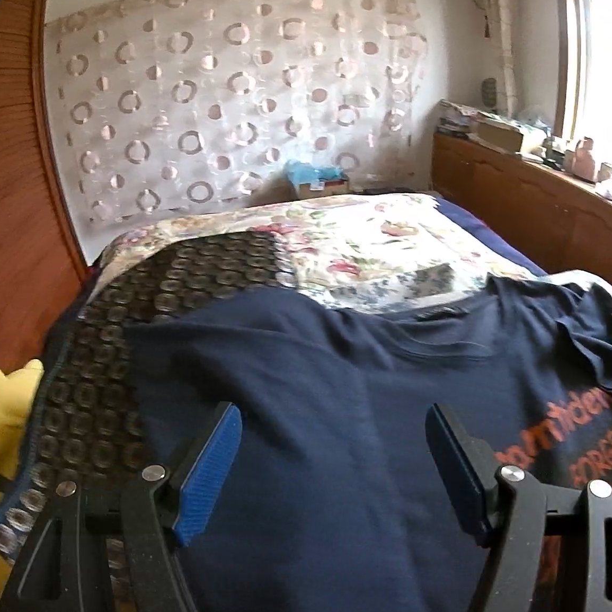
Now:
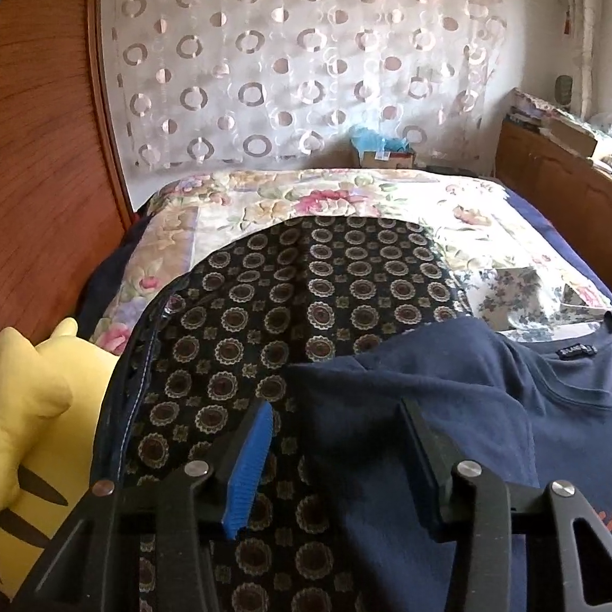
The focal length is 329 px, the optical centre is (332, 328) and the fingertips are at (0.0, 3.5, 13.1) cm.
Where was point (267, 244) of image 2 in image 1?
[151, 265]
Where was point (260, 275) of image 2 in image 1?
[140, 286]
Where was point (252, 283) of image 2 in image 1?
[132, 293]
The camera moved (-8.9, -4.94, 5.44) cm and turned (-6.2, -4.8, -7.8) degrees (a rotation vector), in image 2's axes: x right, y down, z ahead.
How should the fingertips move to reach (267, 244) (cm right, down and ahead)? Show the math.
Same point in image 1: (151, 265)
Lens distortion: too large to triangulate
Estimated depth ≈ 20.7 cm
Right of the camera ≈ -4.2 cm
Down from the camera ≈ -5.5 cm
Offset = (right, down, depth) - fingertips = (-4.2, -5.5, 20.7) - (0.0, 3.5, 13.1) = (-4.2, -9.0, 7.6) cm
Would the fingertips close on that exact spot? no
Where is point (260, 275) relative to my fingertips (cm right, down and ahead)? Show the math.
Same point in image 1: (140, 286)
Lens distortion: too large to triangulate
Estimated depth ≈ 18.6 cm
Right of the camera = (x - centre x) * depth / focal length = (260 - 332) * 18.6 / 329 = -4.1 cm
Down from the camera = (y - centre y) * depth / focal length = (275 - 328) * 18.6 / 329 = -3.0 cm
Offset = (right, down, depth) - fingertips = (-4.1, -3.0, 18.6) - (0.0, 3.5, 13.1) = (-4.1, -6.5, 5.5) cm
Would the fingertips close on that exact spot? no
